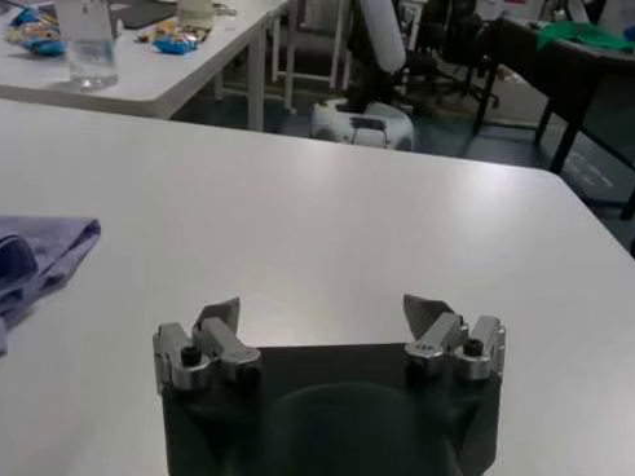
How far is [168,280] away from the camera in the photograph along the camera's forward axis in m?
0.33

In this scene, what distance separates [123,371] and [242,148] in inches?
13.43

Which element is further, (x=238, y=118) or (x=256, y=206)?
(x=238, y=118)

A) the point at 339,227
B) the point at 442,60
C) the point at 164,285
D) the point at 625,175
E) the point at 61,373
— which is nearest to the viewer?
the point at 61,373

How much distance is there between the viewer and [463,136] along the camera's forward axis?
9.694ft

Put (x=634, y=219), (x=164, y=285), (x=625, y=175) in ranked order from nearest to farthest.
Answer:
(x=164, y=285) → (x=634, y=219) → (x=625, y=175)

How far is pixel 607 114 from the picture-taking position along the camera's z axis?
2.22 meters

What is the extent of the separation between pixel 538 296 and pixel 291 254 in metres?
0.21

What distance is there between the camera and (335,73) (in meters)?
3.53

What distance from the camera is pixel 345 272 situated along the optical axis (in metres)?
0.36

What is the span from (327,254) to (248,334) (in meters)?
0.11

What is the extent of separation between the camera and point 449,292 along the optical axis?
1.143 feet

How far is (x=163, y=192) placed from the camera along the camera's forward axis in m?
0.44

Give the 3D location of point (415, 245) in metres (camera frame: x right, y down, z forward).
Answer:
(0.093, 0.007, 0.401)

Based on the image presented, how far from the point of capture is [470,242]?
0.41m

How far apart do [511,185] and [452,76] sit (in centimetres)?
359.2

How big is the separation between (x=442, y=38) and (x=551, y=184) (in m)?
3.31

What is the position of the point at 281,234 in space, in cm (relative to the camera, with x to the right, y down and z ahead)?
(-3.3, -0.3, 39.5)

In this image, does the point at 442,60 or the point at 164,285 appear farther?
the point at 442,60

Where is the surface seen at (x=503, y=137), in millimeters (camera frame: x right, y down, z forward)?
(1334, -716, 3019)

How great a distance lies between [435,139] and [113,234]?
9.114 feet

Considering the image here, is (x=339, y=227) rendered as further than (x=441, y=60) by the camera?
No

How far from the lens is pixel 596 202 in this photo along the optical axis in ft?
7.05
